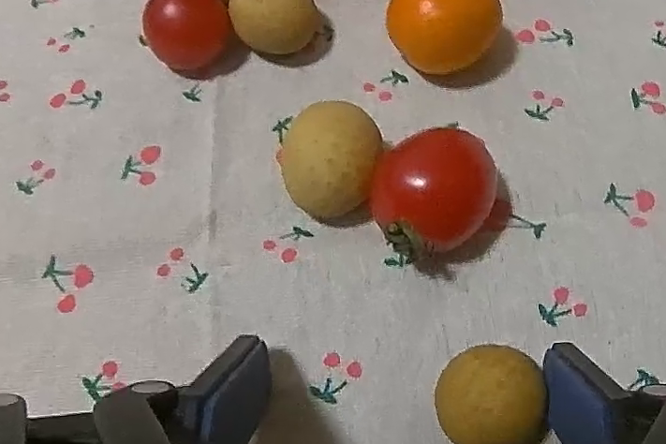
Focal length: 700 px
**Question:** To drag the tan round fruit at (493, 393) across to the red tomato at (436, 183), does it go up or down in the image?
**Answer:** up

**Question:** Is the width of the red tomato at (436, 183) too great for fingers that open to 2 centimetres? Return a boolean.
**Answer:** True

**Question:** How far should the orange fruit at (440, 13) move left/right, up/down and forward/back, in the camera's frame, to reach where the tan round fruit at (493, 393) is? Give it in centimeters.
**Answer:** right by 0.9, then down by 9.7, then back by 5.5

